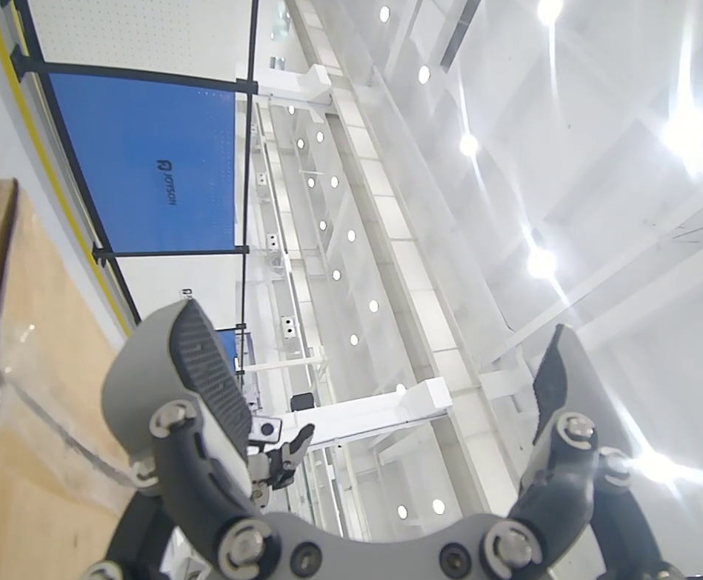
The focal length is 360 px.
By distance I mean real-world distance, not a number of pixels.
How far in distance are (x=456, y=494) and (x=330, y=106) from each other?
8432 mm

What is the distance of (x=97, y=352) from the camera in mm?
313

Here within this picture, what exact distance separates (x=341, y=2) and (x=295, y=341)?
26.715 feet

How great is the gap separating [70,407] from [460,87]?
6.914 metres

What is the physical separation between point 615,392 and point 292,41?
1023.9cm

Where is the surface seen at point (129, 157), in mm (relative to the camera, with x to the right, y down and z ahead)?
(-1402, -835, 2334)

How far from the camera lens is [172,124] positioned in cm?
221.5

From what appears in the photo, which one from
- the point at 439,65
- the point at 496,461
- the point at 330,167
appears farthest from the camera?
the point at 330,167

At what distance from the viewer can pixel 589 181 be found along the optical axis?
420.3cm

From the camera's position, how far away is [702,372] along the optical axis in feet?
10.879

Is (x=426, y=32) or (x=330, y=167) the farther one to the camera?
(x=330, y=167)

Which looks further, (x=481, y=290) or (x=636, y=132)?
(x=481, y=290)

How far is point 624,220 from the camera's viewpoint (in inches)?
153.37

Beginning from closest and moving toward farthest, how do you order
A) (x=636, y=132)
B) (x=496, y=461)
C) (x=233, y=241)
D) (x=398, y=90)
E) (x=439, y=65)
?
1. (x=233, y=241)
2. (x=636, y=132)
3. (x=496, y=461)
4. (x=439, y=65)
5. (x=398, y=90)

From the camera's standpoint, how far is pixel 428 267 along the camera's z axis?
21.937 feet

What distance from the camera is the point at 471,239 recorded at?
5.971 m

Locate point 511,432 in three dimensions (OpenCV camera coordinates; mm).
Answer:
(2531, 2270, 5268)

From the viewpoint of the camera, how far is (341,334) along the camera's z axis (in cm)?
793.5

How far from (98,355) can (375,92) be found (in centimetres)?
865.5

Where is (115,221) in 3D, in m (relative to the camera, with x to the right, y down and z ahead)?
(-1.721, -0.496, 2.694)

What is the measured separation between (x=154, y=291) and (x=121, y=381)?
3723 millimetres

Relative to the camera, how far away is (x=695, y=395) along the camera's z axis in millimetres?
3368
